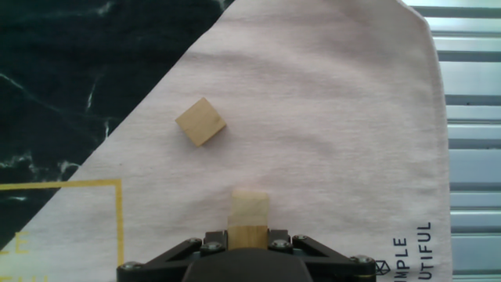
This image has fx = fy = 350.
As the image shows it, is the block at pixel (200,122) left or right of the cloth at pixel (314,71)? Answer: left
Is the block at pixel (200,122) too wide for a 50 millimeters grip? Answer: no
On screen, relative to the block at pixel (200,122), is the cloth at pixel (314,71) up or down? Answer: up
